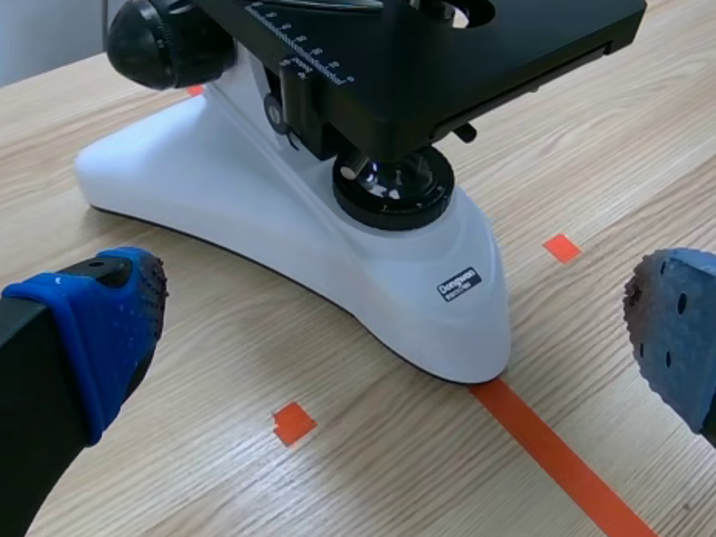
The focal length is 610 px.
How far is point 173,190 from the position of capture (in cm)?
36.2

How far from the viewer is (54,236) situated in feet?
1.297

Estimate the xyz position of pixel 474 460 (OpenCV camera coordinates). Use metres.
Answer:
(0.060, 0.100, 0.312)

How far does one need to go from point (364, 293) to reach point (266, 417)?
3.33 inches

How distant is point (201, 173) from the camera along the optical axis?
0.359 m

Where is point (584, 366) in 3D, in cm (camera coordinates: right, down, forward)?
(13.1, 5.7, 35.2)

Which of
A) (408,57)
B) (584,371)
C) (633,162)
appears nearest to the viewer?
(408,57)

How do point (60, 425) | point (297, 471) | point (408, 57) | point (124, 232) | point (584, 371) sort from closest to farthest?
point (60, 425) < point (408, 57) < point (297, 471) < point (584, 371) < point (124, 232)

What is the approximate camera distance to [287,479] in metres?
0.302

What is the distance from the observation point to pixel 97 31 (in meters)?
1.402

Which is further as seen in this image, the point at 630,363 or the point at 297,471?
the point at 630,363

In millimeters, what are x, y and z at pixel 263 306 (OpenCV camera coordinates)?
(-58, 23, 369)

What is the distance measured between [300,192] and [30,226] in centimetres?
19.8

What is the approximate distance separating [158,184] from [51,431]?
0.297 meters

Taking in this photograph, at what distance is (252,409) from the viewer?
1.066 feet

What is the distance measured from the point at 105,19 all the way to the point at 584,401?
133.9 centimetres

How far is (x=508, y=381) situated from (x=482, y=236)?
0.276 ft

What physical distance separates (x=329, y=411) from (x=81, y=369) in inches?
9.62

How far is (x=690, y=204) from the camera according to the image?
1.446ft

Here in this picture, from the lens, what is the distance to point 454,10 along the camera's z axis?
268 mm

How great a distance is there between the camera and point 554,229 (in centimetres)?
41.9

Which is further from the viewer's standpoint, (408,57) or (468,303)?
(468,303)

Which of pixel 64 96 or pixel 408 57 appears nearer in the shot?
pixel 408 57
